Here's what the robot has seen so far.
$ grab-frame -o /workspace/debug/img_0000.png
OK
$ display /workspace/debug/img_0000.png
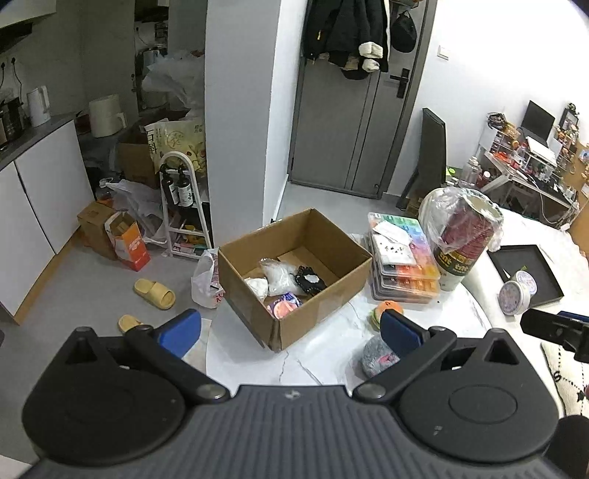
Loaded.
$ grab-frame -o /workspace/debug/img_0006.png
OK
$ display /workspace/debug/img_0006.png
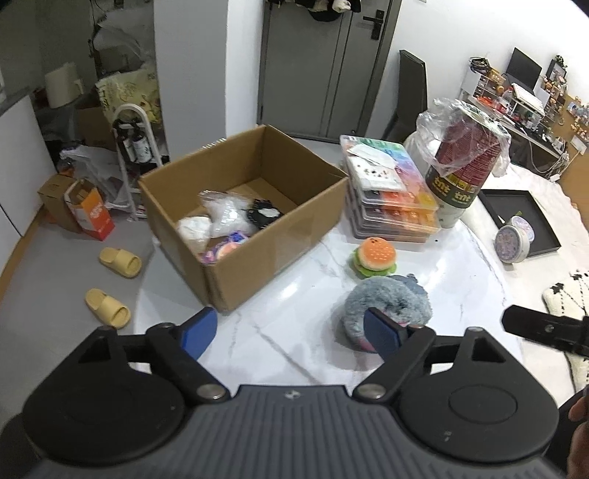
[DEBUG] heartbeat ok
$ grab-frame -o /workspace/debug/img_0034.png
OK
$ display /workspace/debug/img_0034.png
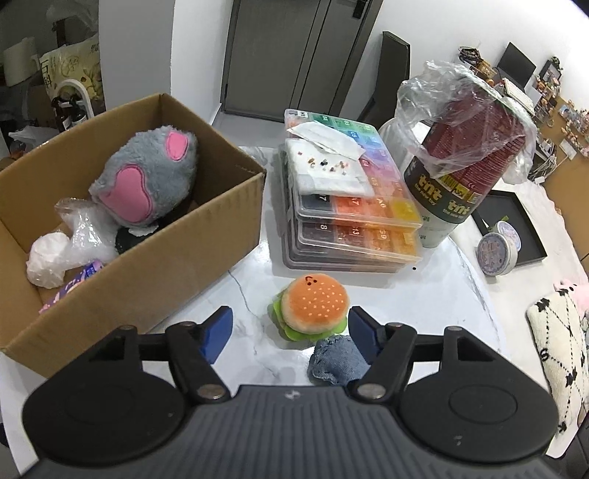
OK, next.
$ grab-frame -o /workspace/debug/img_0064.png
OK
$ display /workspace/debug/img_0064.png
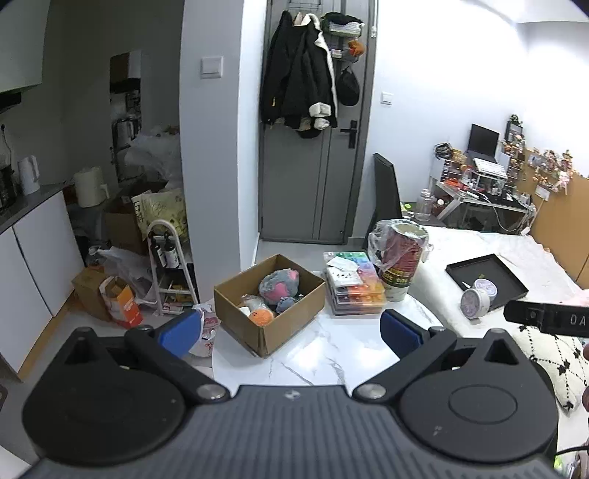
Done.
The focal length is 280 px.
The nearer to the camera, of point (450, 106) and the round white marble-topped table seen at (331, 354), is the round white marble-topped table seen at (331, 354).
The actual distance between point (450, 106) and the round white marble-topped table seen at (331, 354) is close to 210 cm.
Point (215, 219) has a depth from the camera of 119 cm.
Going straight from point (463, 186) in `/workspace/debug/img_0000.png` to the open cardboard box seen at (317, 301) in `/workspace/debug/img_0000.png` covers 162 cm.
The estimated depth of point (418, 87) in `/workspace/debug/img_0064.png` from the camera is 164 cm.
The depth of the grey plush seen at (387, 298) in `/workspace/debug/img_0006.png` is 26 cm.
